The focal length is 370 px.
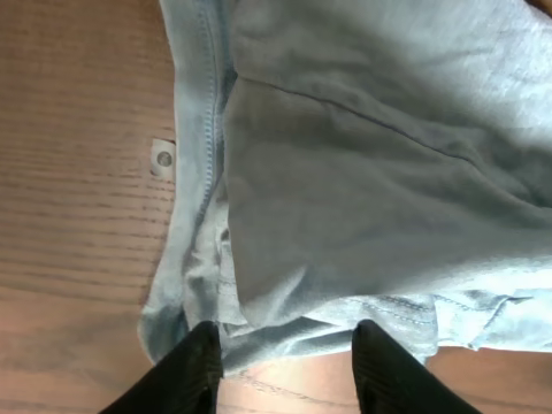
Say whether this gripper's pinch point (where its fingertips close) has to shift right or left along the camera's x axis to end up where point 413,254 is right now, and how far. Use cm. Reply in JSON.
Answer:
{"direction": "right", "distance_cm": 5.6}

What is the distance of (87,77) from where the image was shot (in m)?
0.145

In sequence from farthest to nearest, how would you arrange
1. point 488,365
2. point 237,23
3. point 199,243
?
point 488,365 → point 199,243 → point 237,23

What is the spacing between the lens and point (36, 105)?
5.82 inches

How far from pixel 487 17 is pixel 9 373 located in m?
0.283

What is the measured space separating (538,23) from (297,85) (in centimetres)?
9.8

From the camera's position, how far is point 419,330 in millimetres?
189

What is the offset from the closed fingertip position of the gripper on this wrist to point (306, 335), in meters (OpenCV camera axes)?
(0.013, 0.030, 0.091)

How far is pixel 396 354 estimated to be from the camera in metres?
0.072

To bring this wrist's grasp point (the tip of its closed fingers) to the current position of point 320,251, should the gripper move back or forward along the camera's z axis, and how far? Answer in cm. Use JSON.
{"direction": "forward", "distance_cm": 5.7}

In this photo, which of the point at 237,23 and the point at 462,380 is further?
the point at 462,380

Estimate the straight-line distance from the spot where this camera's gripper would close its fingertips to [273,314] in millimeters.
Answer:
57

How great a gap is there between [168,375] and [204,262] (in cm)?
11.4

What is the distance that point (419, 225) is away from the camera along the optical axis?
6.23 inches

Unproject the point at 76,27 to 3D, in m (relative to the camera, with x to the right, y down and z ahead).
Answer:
(-0.073, -0.066, 0.138)

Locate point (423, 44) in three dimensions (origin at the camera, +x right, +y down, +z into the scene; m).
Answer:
(0.057, -0.063, 0.142)

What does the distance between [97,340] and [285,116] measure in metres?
0.152

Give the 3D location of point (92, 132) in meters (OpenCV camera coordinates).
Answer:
(-0.075, -0.030, 0.154)

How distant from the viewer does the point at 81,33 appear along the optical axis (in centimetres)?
13.9

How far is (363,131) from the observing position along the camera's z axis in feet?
0.506

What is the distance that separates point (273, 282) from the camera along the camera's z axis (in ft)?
0.485

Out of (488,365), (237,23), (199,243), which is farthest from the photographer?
(488,365)

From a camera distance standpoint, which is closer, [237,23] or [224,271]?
[237,23]

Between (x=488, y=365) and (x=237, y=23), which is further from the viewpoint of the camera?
(x=488, y=365)

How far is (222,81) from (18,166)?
0.303 ft

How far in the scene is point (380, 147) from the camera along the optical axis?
0.513 feet

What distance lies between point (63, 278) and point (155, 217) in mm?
56
